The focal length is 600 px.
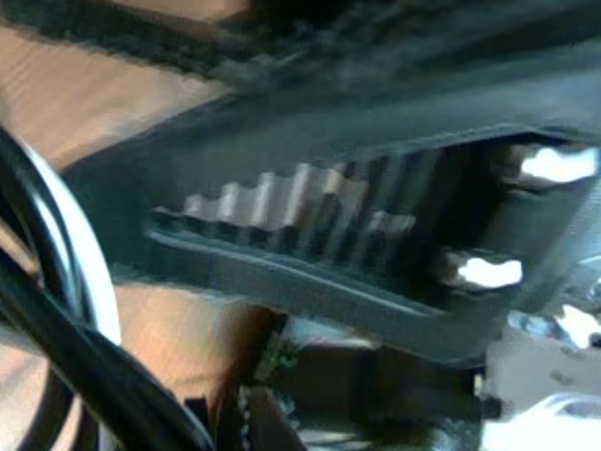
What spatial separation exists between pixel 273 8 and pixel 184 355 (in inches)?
11.64

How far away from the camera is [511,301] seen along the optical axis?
0.304 ft

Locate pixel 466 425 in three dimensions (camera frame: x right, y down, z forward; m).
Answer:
(0.093, 0.115, 0.364)

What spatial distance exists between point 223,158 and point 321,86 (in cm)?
1.3

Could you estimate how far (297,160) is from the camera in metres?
0.068

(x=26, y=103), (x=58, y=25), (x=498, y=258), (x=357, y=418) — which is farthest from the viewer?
(x=357, y=418)

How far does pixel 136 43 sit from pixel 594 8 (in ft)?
0.302

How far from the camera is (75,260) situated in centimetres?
6.8

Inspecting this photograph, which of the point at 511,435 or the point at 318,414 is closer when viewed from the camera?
the point at 511,435

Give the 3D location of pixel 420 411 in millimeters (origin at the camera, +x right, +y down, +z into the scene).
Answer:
(68, 108, 367)

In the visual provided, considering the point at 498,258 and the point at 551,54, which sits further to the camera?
the point at 498,258

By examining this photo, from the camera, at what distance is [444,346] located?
9.8 cm

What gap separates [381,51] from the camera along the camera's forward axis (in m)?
0.067

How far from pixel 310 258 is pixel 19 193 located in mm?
42

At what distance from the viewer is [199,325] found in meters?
0.411

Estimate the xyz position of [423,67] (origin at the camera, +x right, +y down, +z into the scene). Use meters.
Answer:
(0.013, -0.017, 0.066)

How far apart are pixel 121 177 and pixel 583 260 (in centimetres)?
6.2

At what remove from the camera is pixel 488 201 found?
84mm

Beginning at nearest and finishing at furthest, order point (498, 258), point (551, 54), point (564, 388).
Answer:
point (551, 54) → point (498, 258) → point (564, 388)

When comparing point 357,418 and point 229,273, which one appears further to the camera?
point 357,418

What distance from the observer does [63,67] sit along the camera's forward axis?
1.050 feet

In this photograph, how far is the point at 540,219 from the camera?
0.083 meters

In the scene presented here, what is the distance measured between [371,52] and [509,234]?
0.110ft
